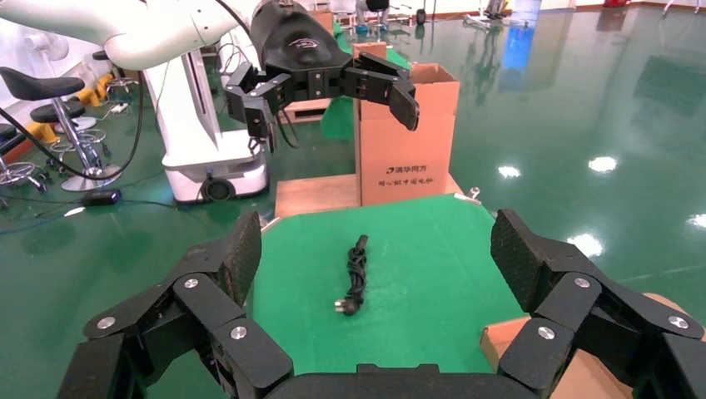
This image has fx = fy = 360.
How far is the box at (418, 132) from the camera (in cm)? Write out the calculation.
Real size ≈ 42.6 cm
Edges: (356, 136), (453, 131)
Size in pixels = √((453 - 356)² + (136 - 131)²) = 97 px
Depth = focal length · real size / size in pixels = 360 · 42.6 / 97 = 158.1 cm
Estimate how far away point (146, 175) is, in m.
2.686
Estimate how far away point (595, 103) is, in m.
3.171
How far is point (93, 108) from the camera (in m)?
4.103
